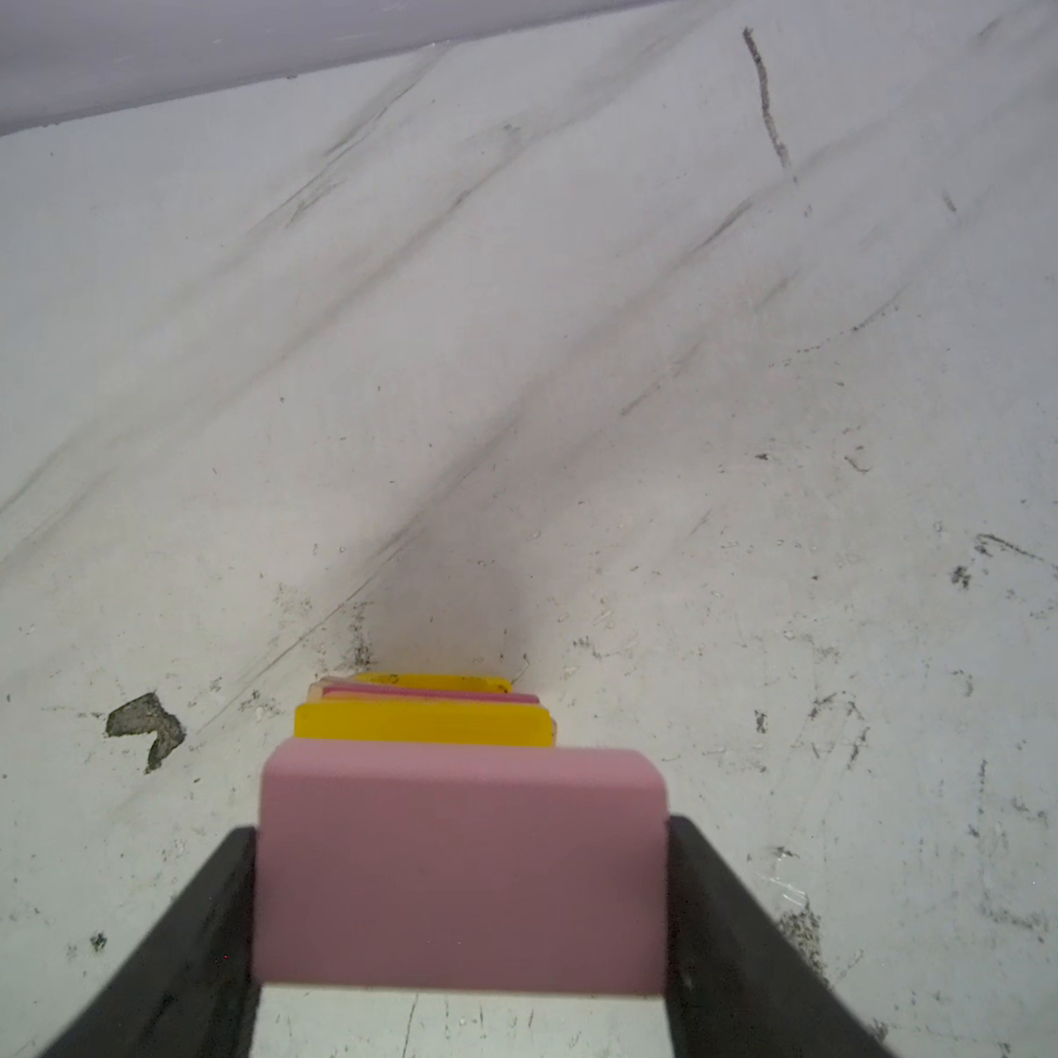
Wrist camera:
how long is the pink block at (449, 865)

59 millimetres

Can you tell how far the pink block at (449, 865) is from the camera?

85 millimetres

